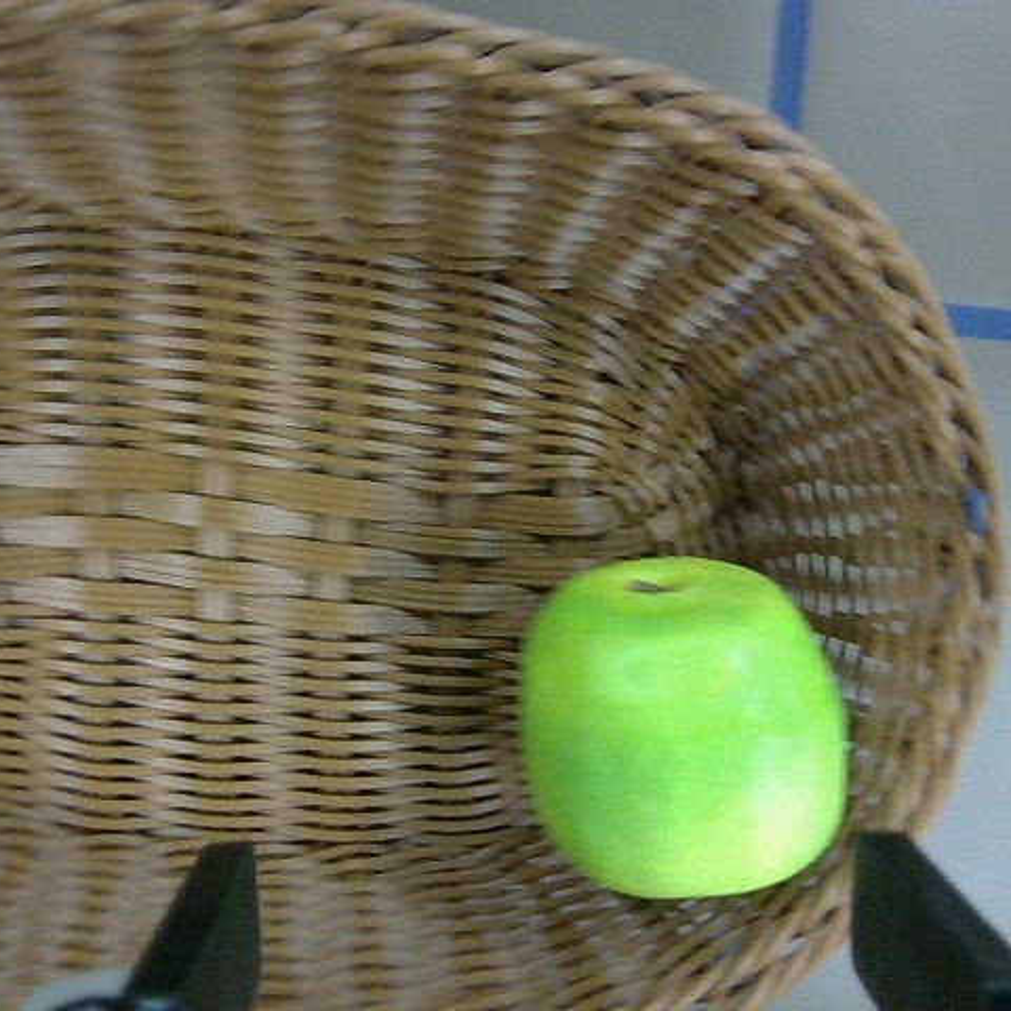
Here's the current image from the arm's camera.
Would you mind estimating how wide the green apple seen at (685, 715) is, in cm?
approximately 7.7 cm
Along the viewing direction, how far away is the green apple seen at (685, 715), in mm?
approximately 219 mm
